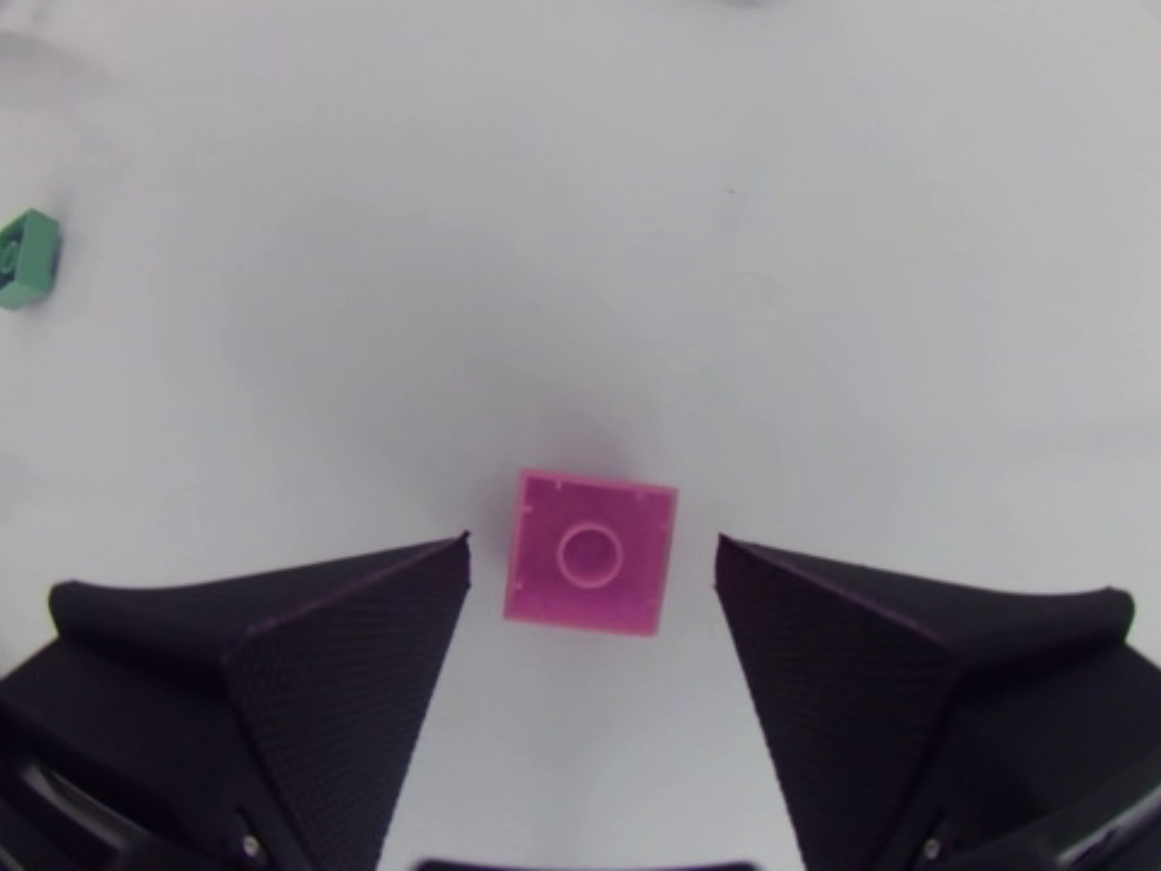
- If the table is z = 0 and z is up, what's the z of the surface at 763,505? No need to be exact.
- 0cm.
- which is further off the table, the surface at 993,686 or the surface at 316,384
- The surface at 993,686.
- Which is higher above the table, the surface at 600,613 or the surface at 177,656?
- The surface at 177,656.
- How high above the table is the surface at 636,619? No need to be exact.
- 2cm.
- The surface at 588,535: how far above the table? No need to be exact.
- 2cm.
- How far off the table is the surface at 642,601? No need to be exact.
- 2cm.
